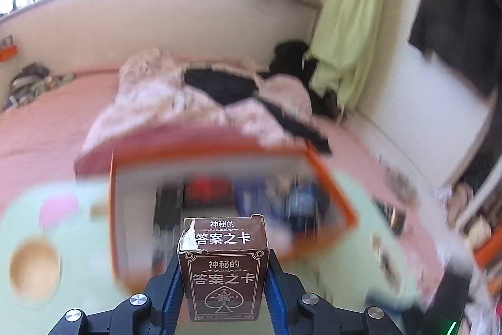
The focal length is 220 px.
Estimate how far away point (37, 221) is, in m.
0.220
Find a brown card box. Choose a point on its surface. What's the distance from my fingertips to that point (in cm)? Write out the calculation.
Where the fingertips would meet: at (223, 256), depth ≈ 13.1 cm
Brown card box: at (225, 273), depth ≈ 9.6 cm
Forward = object depth - fingertip depth = 9.6 - 13.1 = -3.5 cm
Right of the fingertips ≈ 0.1 cm
Down from the fingertips ≈ -0.2 cm
Total distance = sqrt(forward^2 + right^2 + down^2) = sqrt((-3.5)^2 + 0.1^2 + (-0.2)^2) = 3.5 cm
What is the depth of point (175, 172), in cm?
26.6
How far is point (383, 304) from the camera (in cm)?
23.2
